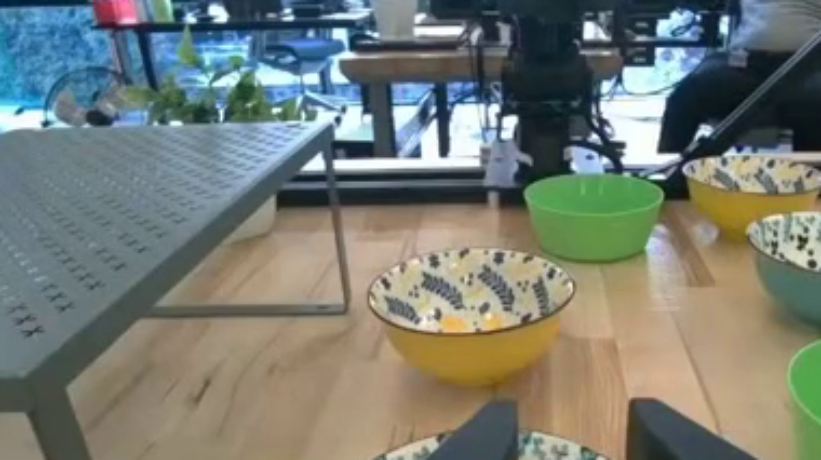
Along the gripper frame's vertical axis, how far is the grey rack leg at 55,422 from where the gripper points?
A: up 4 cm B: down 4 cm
B
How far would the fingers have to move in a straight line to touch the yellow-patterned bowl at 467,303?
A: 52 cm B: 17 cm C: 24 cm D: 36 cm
D
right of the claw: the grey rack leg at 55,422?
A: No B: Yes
A
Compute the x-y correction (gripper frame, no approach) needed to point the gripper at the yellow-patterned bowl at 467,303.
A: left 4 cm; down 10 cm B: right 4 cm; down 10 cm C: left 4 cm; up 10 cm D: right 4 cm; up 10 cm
A
